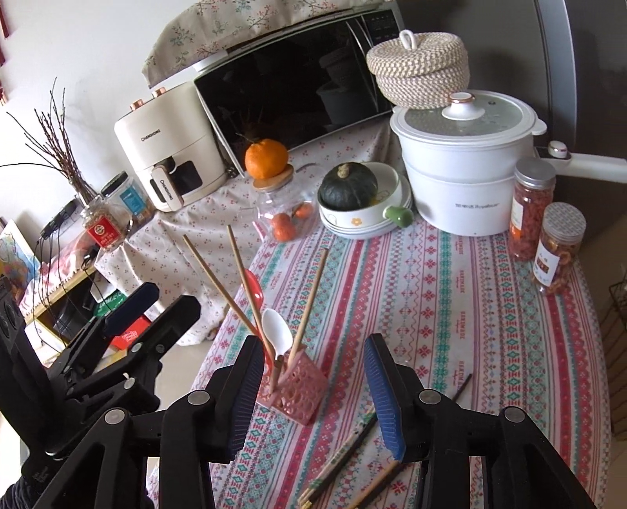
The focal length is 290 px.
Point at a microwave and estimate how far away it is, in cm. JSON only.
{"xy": [299, 83], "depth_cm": 52.3}
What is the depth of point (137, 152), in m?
0.57
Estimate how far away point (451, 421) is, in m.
0.06
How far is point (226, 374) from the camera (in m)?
0.09
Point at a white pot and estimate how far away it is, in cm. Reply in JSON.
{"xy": [473, 140], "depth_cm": 29.7}
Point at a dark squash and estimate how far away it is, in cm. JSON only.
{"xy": [349, 188], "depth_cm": 46.7}
